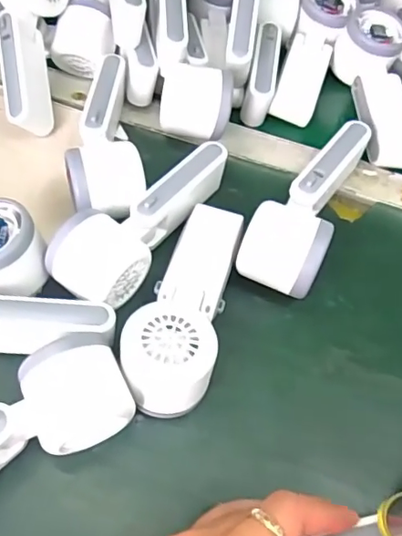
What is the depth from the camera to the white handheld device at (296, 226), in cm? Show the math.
Opposite edges: (354, 120), (281, 293)
Real span parallel to the image plane ≈ 14.3 cm
Span in the image = √((354 - 281)² + (293 - 120)²) = 188 px
Focal length ≈ 520 px
Depth = focal length · real span / span in the image = 520 · 14.3 / 188 = 39.6 cm
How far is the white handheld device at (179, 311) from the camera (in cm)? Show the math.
Opposite edges: (198, 204), (156, 417)
Real span parallel to the image plane ≈ 14.8 cm
Span in the image = √((198 - 156)² + (417 - 204)²) = 217 px
Depth = focal length · real span / span in the image = 520 · 14.8 / 217 = 35.5 cm
